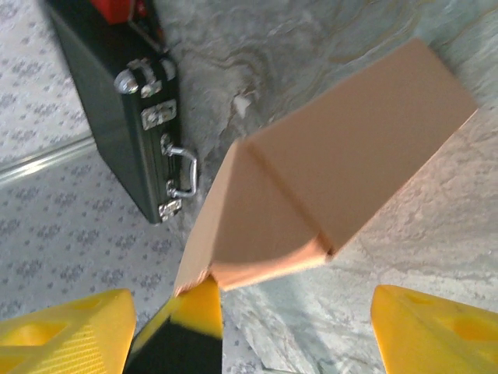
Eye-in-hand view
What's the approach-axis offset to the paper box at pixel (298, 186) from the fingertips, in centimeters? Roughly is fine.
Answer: 1
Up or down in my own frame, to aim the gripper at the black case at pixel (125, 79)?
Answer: up
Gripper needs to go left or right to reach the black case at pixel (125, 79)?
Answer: left
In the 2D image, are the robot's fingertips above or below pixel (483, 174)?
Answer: Below
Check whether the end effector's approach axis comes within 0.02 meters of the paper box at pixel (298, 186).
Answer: Nope
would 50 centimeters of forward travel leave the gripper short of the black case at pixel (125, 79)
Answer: Nope
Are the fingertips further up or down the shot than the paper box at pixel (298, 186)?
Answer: Down
